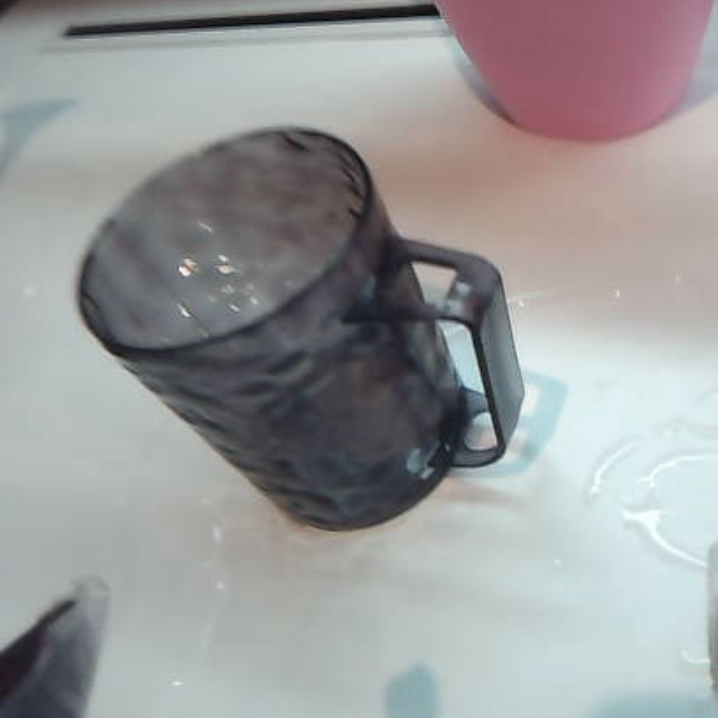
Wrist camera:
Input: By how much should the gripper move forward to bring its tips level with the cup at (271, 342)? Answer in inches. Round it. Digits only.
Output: 3
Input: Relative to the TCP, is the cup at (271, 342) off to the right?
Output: no
